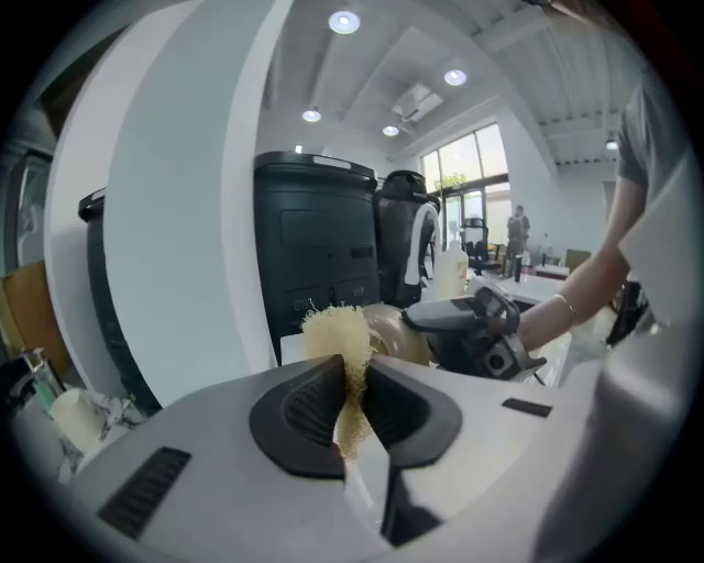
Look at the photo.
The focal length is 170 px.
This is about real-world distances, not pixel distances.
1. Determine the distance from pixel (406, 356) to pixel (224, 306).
They're about 8.7 inches apart.
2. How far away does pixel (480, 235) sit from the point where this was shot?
The depth is 88.1 inches.
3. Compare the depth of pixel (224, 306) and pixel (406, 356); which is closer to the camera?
It looks like pixel (406, 356) is nearer.
